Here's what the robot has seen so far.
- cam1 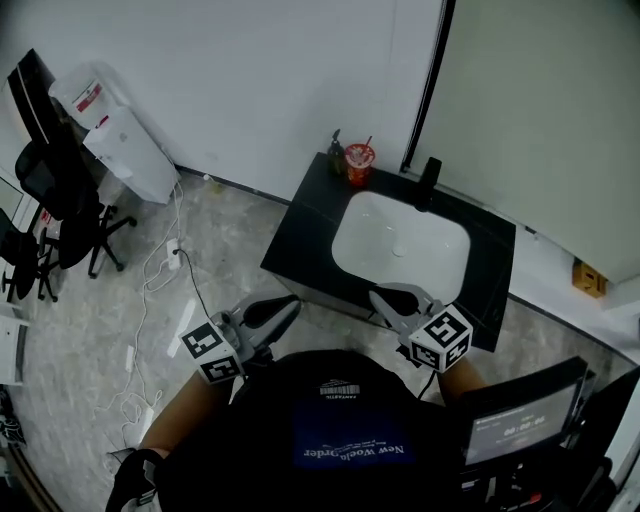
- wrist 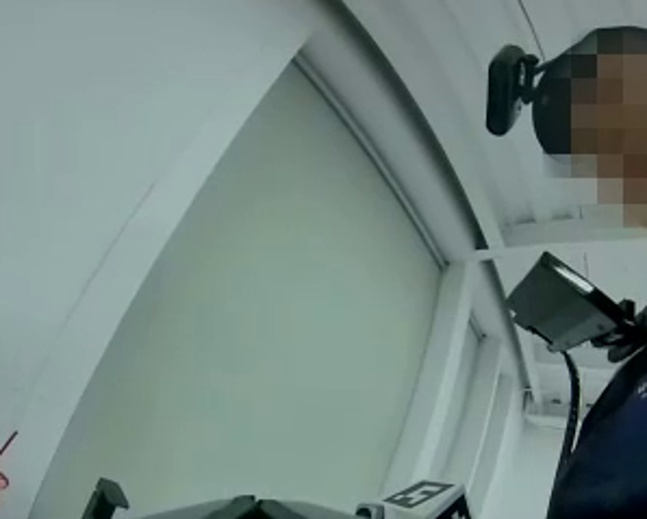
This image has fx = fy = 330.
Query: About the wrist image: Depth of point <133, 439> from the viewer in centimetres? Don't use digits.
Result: Sixty-one centimetres
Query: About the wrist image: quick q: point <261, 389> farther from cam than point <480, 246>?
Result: No
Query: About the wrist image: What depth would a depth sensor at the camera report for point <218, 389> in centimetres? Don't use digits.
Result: Eighty-two centimetres
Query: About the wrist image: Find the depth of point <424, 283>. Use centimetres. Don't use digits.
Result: One hundred ninety-four centimetres
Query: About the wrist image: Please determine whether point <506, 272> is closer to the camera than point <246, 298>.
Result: No
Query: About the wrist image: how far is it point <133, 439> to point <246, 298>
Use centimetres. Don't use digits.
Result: Fifty-one centimetres
